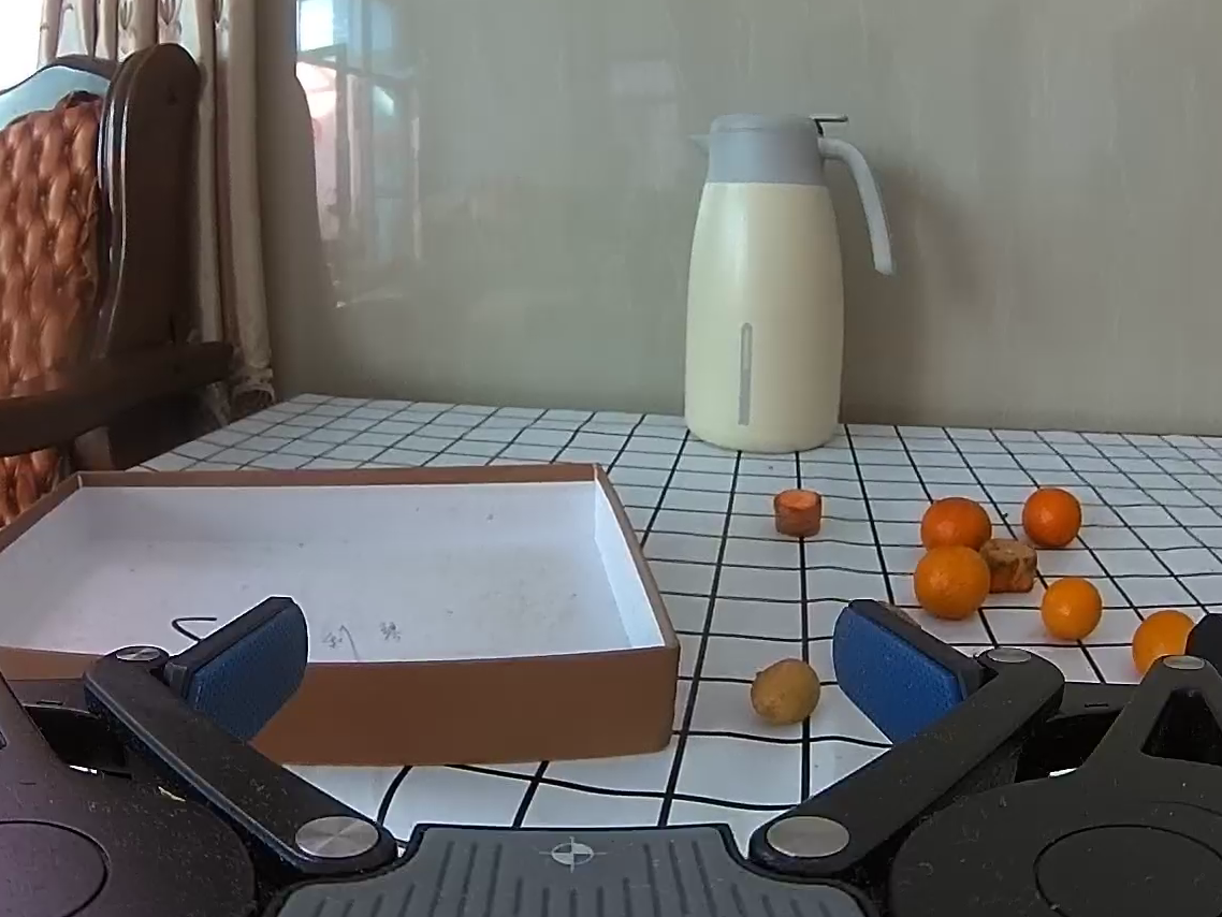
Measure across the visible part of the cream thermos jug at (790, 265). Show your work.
Actual span ≈ 26.8 cm
Edge pixels: (784, 451), (795, 116)
Span in pixels = sqrt((795 - 784)^2 + (451 - 116)^2) = 335 px
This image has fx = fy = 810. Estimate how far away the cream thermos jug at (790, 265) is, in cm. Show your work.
Distance = focal length * actual span / span in pixels = 810 * 26.8 / 335 = 64.8 cm
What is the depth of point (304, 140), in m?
0.827
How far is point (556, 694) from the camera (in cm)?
26.6
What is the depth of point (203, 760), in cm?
6.9
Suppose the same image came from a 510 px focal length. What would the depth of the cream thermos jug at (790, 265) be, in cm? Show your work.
Distance = focal length * actual span / span in pixels = 510 * 26.8 / 335 = 40.8 cm
